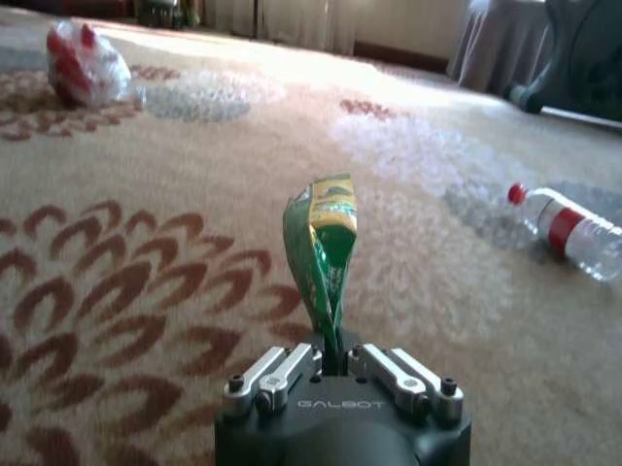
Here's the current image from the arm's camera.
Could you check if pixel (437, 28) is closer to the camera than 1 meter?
No
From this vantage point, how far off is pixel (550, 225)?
It's 0.531 meters away.
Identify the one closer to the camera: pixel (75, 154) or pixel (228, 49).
pixel (75, 154)
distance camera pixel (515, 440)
Its depth is about 0.269 meters.
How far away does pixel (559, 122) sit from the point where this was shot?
Maybe 1.429 meters.
